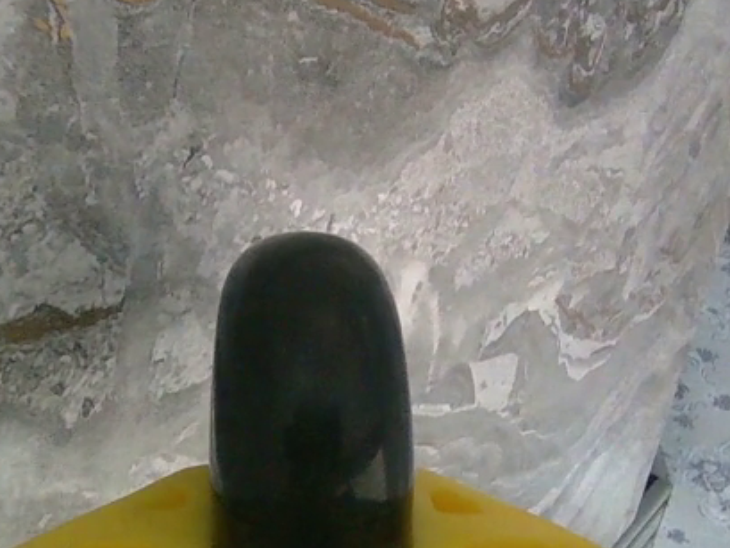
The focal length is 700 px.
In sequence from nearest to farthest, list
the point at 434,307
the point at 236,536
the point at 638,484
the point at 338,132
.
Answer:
the point at 236,536 < the point at 338,132 < the point at 434,307 < the point at 638,484

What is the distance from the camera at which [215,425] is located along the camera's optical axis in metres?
0.068

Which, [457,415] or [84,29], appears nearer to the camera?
[84,29]

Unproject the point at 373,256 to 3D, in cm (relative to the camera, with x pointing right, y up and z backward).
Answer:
(0.2, 0.4, -16.3)

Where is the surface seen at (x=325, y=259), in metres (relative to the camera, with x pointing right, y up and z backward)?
(-0.004, 0.001, -0.070)

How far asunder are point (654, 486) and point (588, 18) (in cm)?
41.9

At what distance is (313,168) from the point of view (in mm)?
136

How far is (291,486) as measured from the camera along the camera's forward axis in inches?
2.49

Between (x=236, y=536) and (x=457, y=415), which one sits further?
(x=457, y=415)

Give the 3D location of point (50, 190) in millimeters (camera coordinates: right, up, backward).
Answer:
(-44, 12, -94)

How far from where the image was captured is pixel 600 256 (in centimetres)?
28.3

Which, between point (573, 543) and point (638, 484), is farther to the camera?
point (638, 484)

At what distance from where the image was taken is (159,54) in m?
0.101

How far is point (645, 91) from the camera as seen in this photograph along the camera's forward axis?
25.9 centimetres

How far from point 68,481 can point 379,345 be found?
3.00 inches

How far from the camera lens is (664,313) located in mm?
397

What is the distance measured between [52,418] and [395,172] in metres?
0.088

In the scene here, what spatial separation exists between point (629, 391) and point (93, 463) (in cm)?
34.0

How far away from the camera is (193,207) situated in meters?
0.116

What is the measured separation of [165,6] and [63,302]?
1.85 inches

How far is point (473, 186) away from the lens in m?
0.188

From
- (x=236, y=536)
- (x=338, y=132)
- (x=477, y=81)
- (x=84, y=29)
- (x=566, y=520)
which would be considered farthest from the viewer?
(x=566, y=520)

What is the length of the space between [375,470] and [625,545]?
1.791ft
